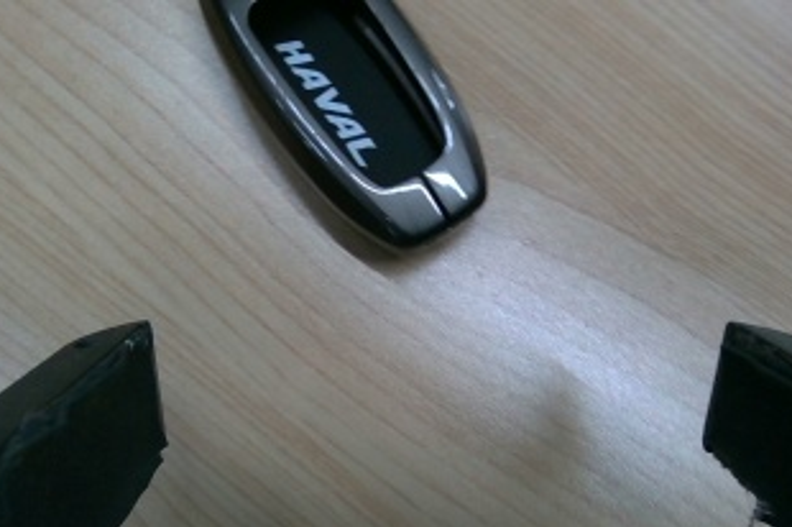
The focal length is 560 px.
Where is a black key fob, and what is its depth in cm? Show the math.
Location: (351, 80)
Edges: (287, 138), (430, 57)
Span in pixels = sqrt((430 - 287)^2 + (138 - 57)^2) = 164 px
Physical span: about 3.8 cm
Depth = focal length * physical span / span in pixels = 560 * 3.8 / 164 = 13.0 cm
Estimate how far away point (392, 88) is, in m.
0.129
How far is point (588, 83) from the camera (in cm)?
14.3
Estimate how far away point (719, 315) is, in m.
0.132
